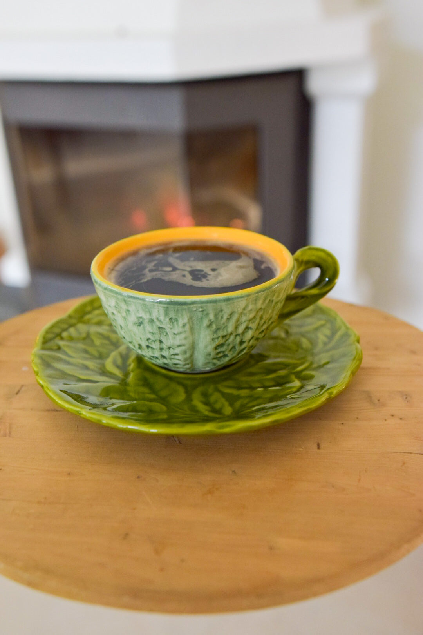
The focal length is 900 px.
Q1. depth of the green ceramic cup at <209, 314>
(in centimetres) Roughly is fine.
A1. 41 centimetres.

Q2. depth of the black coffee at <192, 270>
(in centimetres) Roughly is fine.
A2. 45 centimetres.

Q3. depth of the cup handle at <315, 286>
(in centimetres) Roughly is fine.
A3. 48 centimetres.

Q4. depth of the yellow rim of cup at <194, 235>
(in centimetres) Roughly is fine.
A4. 50 centimetres.

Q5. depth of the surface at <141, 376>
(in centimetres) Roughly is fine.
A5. 45 centimetres.

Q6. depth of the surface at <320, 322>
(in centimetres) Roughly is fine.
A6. 49 centimetres.

